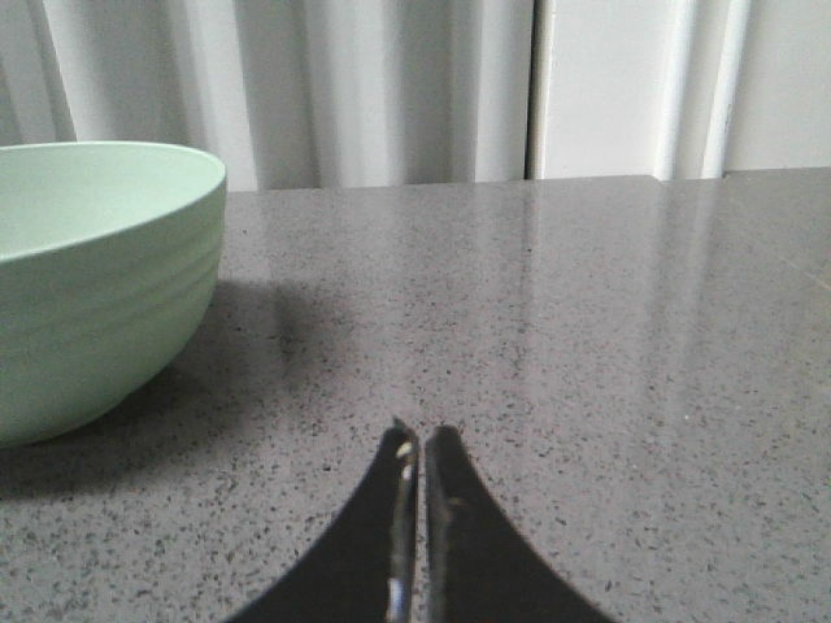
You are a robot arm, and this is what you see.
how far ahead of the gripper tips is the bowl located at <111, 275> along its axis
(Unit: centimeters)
About 10.8 centimeters.
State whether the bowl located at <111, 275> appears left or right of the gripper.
Left.
